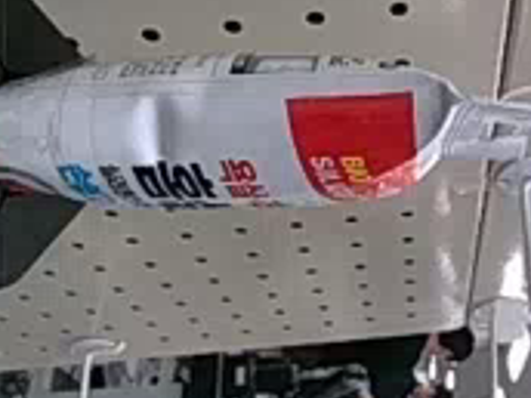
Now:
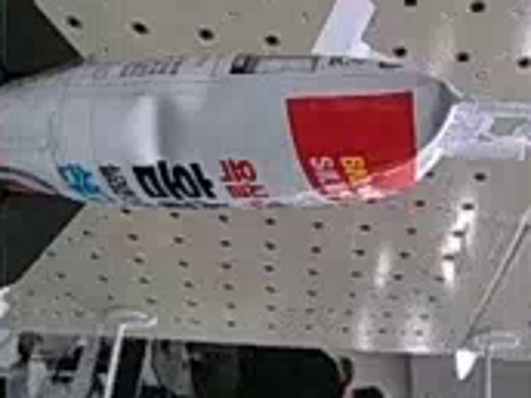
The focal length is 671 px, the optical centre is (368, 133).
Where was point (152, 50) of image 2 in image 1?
out of view
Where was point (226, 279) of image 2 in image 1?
[174, 297]
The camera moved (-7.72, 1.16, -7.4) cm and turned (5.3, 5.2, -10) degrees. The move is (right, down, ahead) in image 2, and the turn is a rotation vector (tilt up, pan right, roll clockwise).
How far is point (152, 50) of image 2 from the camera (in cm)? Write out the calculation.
In image 1: out of view, so can't triangulate
Depth ~ 30.7 cm
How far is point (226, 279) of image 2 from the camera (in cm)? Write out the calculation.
In image 1: (174, 297)
Lens distortion: small
Without the rotation = (174, 297) rotated by (-5.3, -5.2, 10) degrees = (67, 327)
Parallax in x = 67 - 226 = -159 px
Pixels from centre = 67 - 368 = -301 px
Depth = (focal length * move right - pixels from centre * move ahead) / parallax = (671 * (-7.72) - (-301) * (-7.4)) / (-159) = (-5180.12 - 2227.4) / (-159) = -7407.52 / (-159) = 46.6 cm
